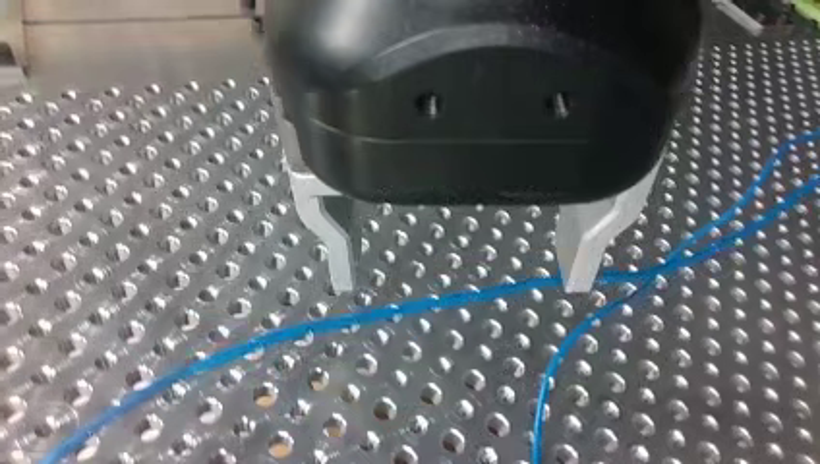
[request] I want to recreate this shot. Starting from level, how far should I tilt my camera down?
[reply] 47°.
